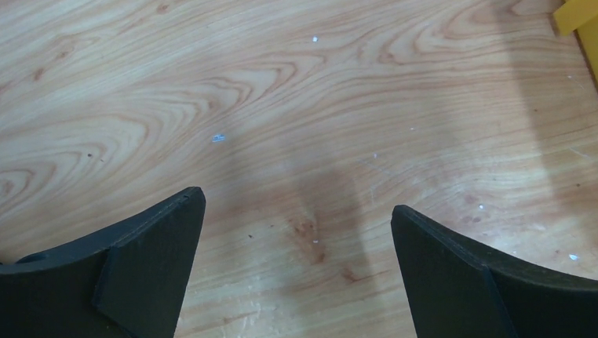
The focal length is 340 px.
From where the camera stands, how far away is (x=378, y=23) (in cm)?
19.8

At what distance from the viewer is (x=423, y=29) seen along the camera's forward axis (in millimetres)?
195

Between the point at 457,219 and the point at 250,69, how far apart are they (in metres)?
0.15

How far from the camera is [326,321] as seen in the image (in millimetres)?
188

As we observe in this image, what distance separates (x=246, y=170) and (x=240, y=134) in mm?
22

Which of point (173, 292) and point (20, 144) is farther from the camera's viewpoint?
point (20, 144)

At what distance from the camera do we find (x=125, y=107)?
21.4 cm

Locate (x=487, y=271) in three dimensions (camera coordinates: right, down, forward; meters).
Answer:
(0.043, 0.024, 0.078)

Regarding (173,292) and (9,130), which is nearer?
(173,292)

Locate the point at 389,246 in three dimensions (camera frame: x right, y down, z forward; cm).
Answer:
(5.0, 4.3, 18.7)

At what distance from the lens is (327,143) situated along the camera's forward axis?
19.6 centimetres

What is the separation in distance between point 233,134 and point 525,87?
0.546ft

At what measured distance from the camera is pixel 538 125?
0.18 meters

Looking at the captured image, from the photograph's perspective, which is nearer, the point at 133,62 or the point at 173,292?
the point at 173,292

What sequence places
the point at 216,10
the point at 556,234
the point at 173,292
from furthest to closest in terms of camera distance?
1. the point at 216,10
2. the point at 556,234
3. the point at 173,292

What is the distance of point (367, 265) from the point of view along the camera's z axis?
188 millimetres

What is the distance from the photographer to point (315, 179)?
0.20m

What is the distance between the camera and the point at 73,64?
0.725 ft

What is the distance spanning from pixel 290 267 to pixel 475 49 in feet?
0.53

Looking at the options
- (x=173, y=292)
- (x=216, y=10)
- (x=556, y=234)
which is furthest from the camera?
(x=216, y=10)

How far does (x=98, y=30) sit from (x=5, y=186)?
120 millimetres

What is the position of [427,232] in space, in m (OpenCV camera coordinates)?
(0.042, 0.021, 0.111)

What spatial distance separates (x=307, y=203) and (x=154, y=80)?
0.12 metres
